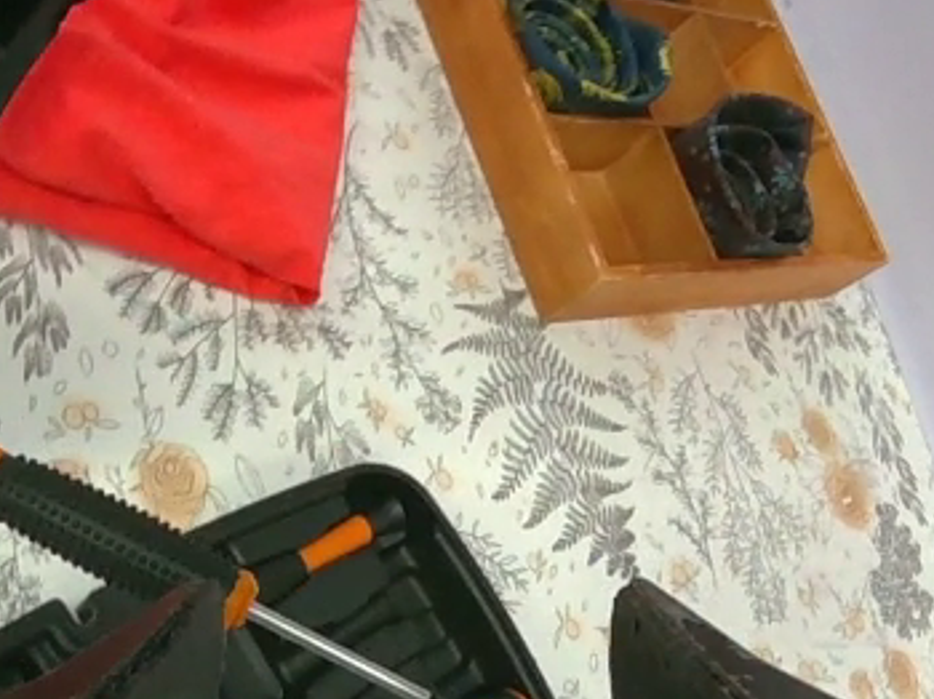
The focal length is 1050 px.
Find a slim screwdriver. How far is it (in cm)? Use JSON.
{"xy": [54, 510], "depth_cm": 16.4}
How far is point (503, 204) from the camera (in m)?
0.528
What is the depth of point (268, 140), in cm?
42.9
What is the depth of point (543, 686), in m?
0.401
